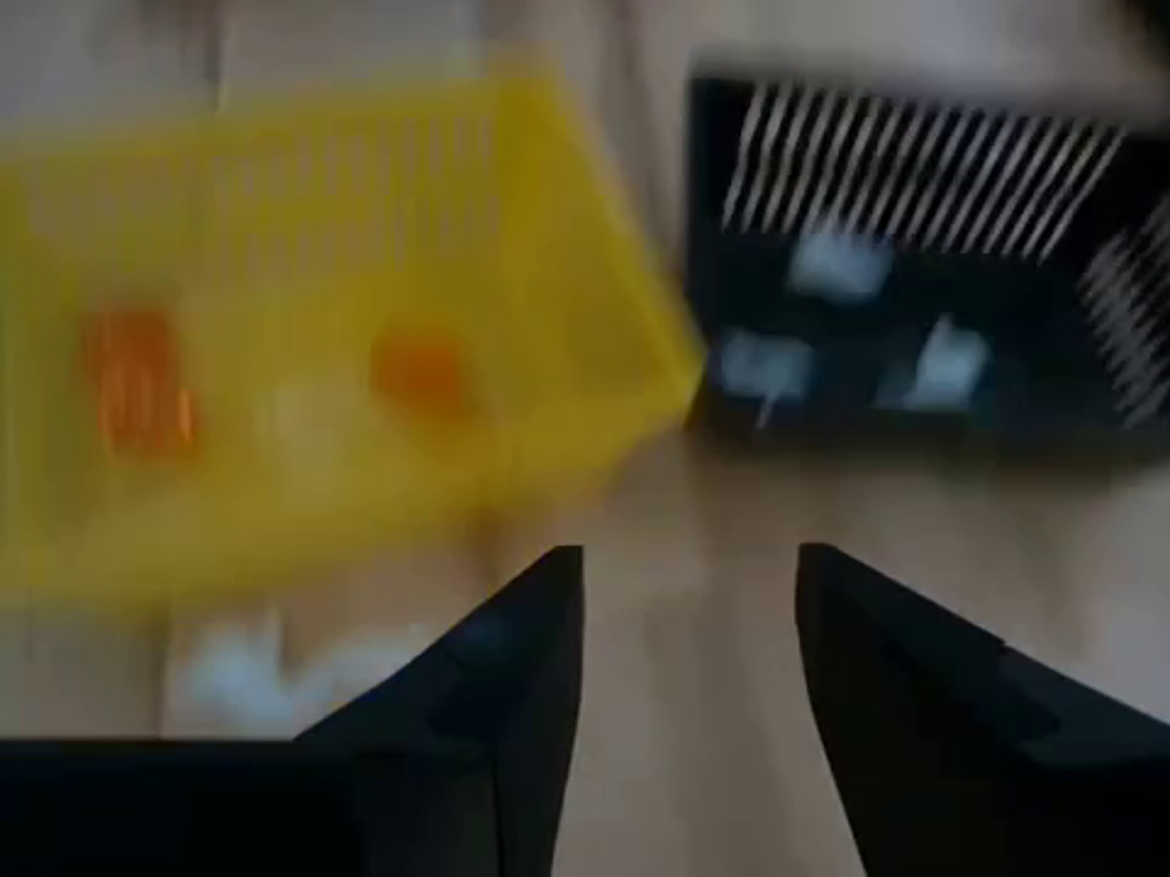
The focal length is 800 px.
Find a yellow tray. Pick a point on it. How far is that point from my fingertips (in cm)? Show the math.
Where the fingertips would meet: pixel (686, 577), depth: about 10.9 cm
Yellow tray: pixel (315, 222), depth: about 22.3 cm
Ahead = object depth - fingertip depth = 22.3 - 10.9 = 11.4 cm
Right of the fingertips: about -9.4 cm
Down from the fingertips: about -8.1 cm
Distance = sqrt(ahead^2 + right^2 + down^2) = sqrt(11.4^2 + (-9.4)^2 + (-8.1)^2) = 16.9 cm
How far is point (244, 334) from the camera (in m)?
0.22
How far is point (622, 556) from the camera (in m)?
0.21
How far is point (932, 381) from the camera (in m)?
0.24
